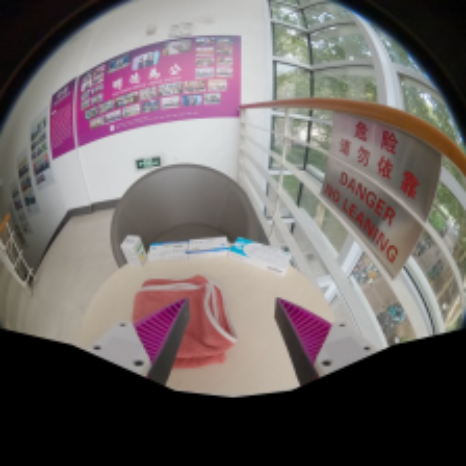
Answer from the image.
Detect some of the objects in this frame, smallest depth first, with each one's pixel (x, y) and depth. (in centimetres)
1. small white box: [134, 250], 40.9 cm
2. blue and white box: [275, 261], 44.1 cm
3. small white box: [175, 250], 47.3 cm
4. small white box: [213, 246], 48.7 cm
5. gray chair: [175, 202], 104.6 cm
6. green exit sign: [154, 161], 194.3 cm
7. white metal railing: [265, 165], 215.8 cm

